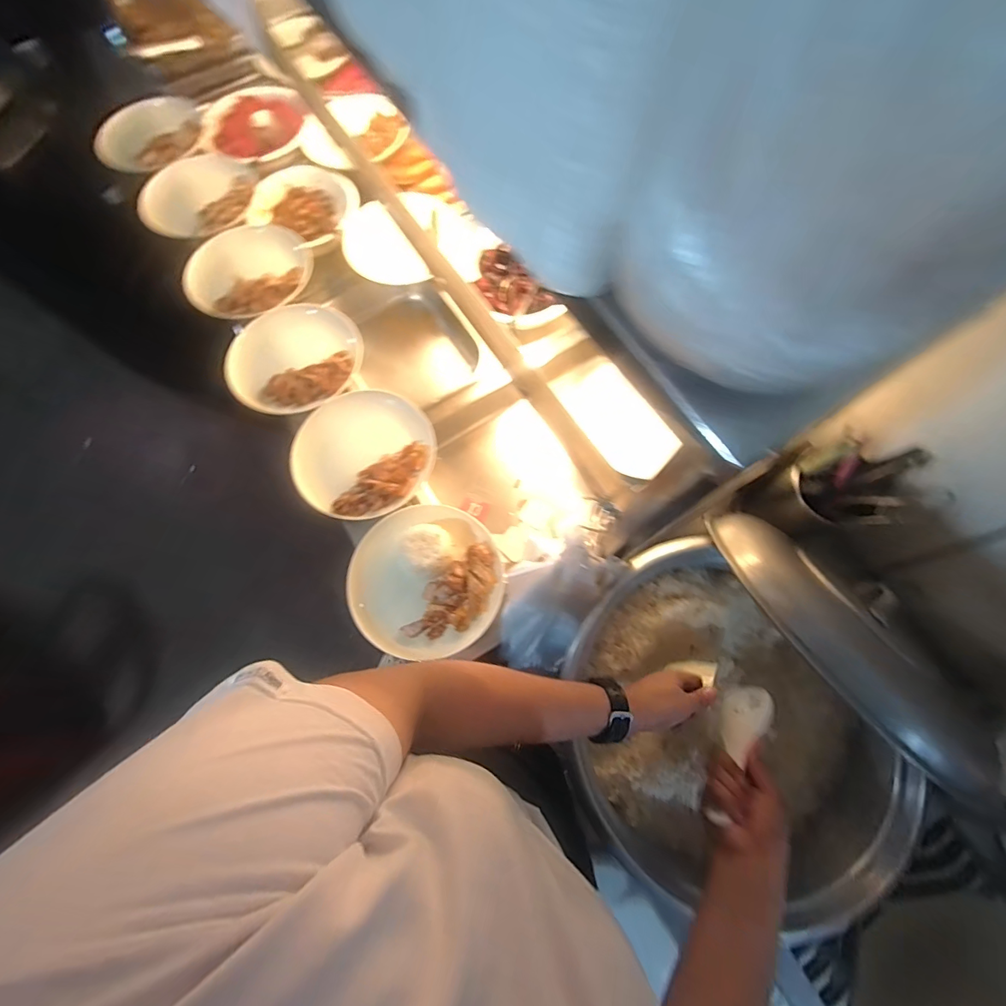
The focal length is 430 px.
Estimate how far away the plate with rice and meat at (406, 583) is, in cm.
62.5
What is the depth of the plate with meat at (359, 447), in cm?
69.3
